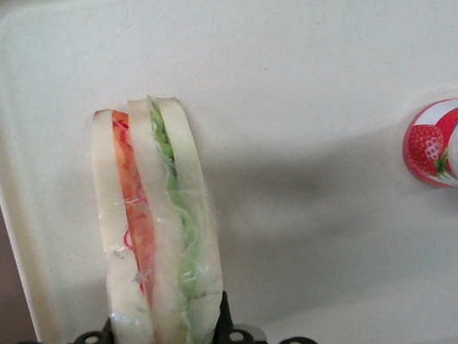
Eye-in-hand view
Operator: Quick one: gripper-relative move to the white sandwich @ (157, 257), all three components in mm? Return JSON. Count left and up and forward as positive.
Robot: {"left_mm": 2, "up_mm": 31, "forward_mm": -32}
